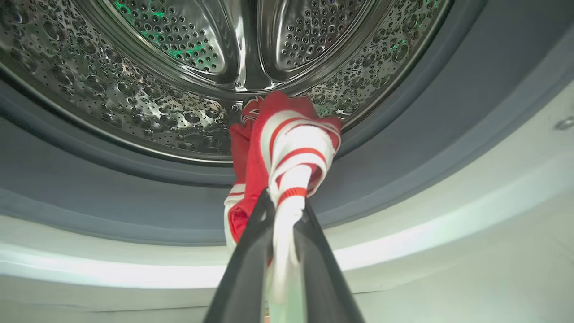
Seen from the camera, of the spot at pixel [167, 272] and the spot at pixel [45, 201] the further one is the spot at pixel [167, 272].
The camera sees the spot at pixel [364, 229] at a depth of 0.194 m.
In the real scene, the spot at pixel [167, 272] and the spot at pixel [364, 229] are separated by 0.195 m, point to point.
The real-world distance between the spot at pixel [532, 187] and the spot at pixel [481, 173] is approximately 0.031 m.
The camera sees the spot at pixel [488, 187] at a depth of 0.147 m.
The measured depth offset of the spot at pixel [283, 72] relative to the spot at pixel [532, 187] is 0.287 m.
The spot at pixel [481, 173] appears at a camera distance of 0.143 m.
